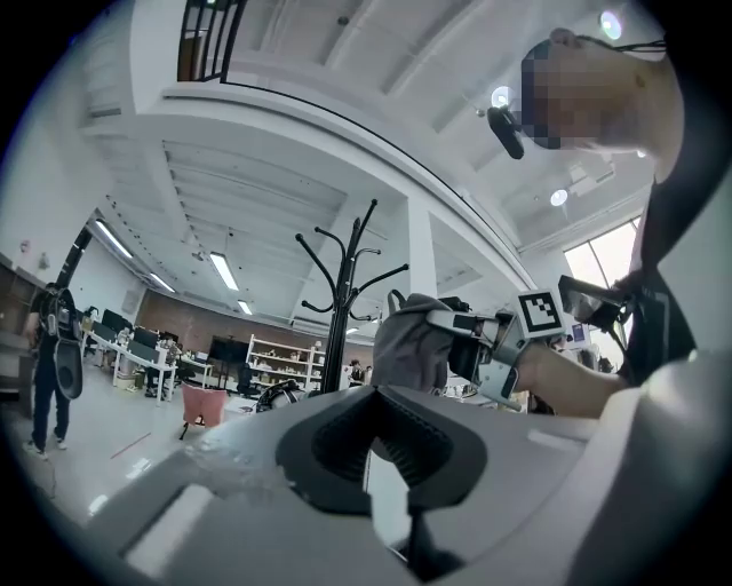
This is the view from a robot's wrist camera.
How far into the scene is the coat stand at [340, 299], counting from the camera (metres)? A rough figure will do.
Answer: 0.52 m
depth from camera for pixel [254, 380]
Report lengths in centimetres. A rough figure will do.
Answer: 381 cm
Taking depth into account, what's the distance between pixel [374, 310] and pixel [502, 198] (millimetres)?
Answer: 4253 mm
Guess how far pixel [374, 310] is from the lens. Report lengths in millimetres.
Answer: 3463 mm
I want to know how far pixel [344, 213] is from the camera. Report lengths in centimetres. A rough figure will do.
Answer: 138 cm
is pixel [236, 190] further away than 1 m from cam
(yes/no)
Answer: yes
